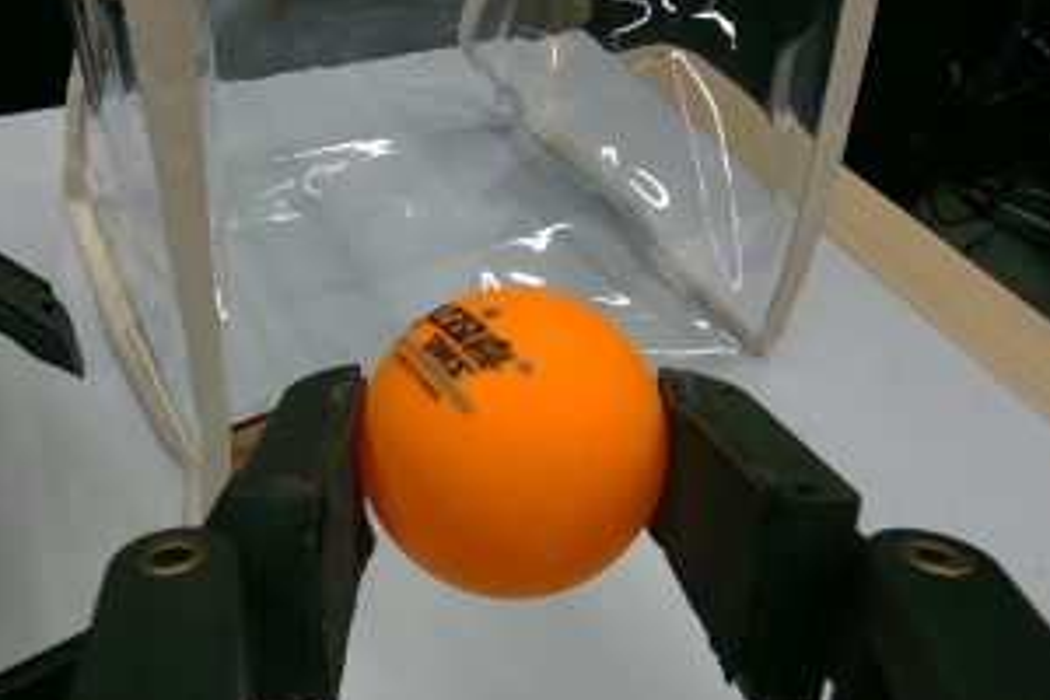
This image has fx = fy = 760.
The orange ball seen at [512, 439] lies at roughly 6.9 centimetres from the camera.
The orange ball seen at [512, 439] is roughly 3.2 centimetres across.
